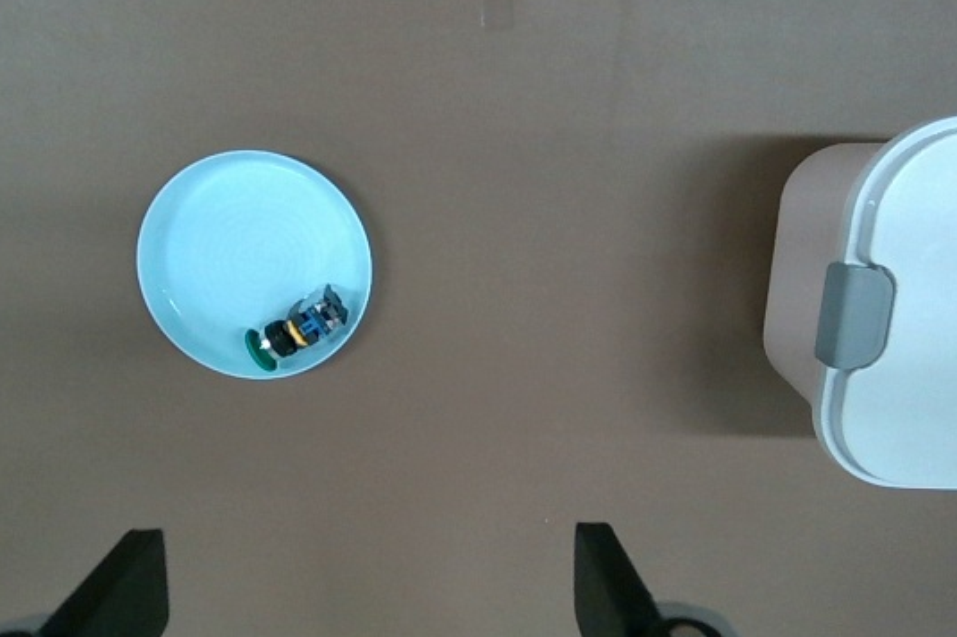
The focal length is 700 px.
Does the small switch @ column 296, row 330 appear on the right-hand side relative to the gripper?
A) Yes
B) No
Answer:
B
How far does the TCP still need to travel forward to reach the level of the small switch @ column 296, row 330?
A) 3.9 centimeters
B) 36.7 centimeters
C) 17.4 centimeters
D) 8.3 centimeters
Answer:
B
